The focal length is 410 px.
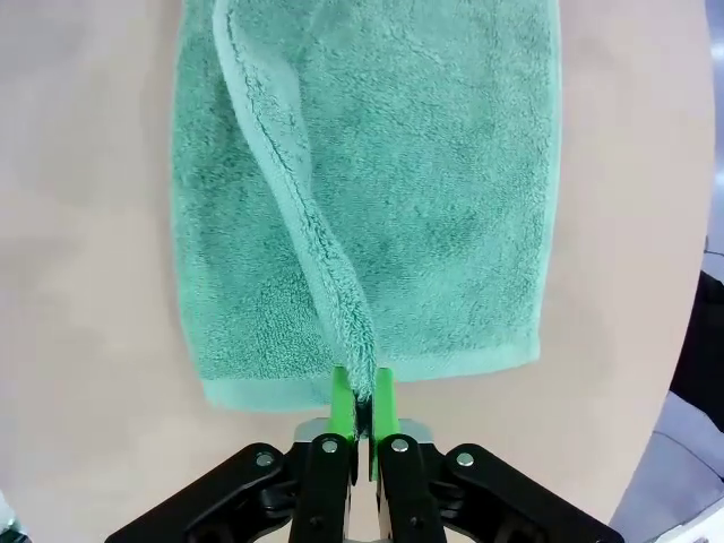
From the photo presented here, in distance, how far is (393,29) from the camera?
0.166 m

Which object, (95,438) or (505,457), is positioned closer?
(95,438)

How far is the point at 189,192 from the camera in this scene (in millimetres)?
186

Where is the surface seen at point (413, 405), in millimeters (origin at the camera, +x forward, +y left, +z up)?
(238, -30, -76)

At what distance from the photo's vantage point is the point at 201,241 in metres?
0.192

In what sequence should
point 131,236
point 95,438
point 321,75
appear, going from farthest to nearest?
point 95,438 > point 131,236 > point 321,75

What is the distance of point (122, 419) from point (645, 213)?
1.205ft

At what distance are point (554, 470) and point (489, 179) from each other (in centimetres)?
23.4

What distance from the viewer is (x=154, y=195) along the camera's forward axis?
0.186 m

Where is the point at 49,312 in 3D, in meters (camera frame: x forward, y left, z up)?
(0.192, 0.187, -0.020)

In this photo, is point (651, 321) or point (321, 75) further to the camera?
point (651, 321)

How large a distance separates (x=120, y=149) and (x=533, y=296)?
0.802 feet

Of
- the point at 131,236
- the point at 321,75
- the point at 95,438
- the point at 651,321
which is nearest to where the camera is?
the point at 321,75

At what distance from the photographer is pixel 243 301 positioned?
0.658 feet

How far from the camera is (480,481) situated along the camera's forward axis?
0.293ft

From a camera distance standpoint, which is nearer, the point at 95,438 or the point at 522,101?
the point at 522,101

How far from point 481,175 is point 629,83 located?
0.437ft

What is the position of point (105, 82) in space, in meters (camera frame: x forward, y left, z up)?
(0.166, 0.135, 0.103)

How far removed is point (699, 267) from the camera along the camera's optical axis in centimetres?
25.2

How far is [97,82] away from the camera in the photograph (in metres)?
0.165

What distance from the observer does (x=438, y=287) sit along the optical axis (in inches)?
8.52

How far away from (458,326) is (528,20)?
180mm

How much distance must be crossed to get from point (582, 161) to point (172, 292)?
24.4 cm
